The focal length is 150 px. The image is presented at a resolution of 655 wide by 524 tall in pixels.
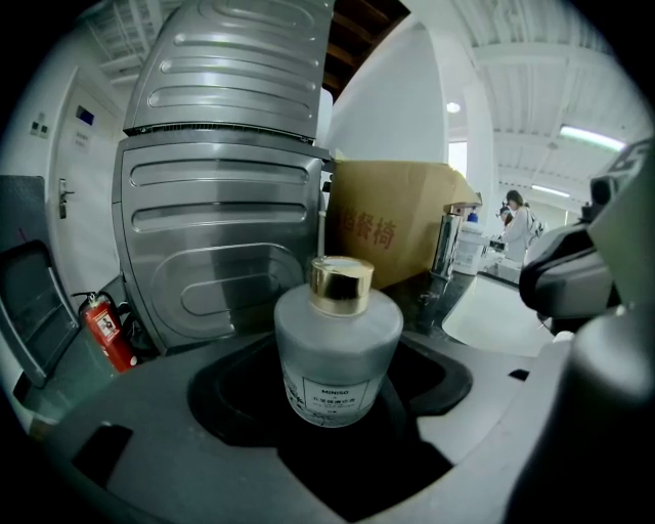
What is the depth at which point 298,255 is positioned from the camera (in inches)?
16.79

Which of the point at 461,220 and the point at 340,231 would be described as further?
the point at 340,231

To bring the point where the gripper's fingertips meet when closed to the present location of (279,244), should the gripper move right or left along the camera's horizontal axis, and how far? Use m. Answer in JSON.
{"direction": "left", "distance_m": 0.139}

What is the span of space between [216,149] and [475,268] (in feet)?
2.254

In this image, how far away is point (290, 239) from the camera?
0.397 metres

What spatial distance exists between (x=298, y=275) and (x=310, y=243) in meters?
0.102

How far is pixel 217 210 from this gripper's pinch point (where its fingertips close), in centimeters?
34.0

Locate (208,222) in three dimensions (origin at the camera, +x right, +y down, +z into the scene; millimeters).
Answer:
(-259, -82, 272)

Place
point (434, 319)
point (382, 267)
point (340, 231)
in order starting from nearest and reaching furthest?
point (434, 319) → point (382, 267) → point (340, 231)

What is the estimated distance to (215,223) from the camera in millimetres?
282

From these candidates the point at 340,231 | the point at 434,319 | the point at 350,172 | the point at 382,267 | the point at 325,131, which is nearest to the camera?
the point at 434,319

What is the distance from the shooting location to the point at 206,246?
0.929ft

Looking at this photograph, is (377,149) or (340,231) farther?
(377,149)

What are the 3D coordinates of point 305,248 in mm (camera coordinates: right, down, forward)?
(-71, -37, 433)

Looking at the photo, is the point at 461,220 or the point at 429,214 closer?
the point at 461,220

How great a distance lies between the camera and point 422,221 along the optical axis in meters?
0.381

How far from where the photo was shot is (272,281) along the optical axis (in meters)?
0.405

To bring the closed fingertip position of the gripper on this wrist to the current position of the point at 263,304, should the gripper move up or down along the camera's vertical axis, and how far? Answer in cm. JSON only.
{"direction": "down", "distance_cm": 6.9}

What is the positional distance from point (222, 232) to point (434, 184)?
0.527m

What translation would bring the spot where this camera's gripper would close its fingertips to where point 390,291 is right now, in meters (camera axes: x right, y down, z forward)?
(0.100, 0.001, 0.157)

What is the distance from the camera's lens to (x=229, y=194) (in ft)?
0.923

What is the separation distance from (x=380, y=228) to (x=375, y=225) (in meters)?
0.022

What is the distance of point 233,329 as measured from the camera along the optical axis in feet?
1.216

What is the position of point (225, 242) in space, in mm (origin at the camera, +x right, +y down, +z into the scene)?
(-235, -43, 306)

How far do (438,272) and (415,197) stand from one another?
0.212 metres

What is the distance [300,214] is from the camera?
393 millimetres

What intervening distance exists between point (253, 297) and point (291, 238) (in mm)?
187
